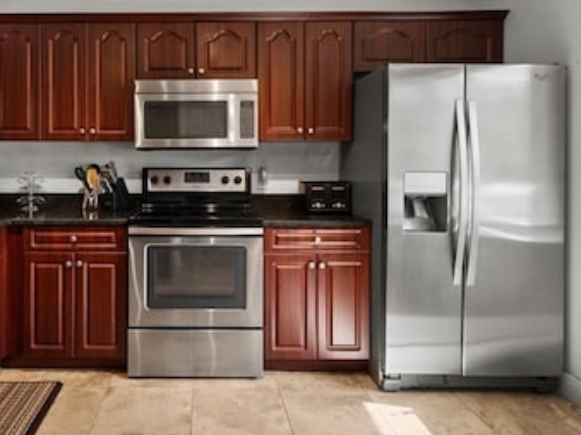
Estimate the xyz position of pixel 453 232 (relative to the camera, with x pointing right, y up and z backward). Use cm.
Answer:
(86, -6, -309)

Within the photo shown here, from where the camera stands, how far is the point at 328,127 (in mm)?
3531

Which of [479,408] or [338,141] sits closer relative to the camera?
[479,408]

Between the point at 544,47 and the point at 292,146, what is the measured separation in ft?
5.31

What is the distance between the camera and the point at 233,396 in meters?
2.95

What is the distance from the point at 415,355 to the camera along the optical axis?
316cm

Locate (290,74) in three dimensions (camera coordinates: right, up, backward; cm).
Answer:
(-1, 95, -345)

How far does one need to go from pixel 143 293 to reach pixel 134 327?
21 cm

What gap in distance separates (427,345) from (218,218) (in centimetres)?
137

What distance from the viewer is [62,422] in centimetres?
251

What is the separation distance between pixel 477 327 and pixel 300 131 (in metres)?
1.53

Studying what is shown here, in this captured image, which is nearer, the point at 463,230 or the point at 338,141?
the point at 463,230

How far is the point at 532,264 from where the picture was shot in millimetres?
3178

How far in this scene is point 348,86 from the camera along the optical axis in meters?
3.52

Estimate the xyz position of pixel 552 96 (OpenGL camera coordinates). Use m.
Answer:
(1.38, 0.67, -3.07)

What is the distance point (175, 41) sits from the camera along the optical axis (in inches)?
130

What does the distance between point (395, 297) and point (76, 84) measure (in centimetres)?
238

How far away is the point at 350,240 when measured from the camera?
10.8 ft

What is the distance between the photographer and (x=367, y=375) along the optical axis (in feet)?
11.1

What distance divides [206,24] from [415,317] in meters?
2.20
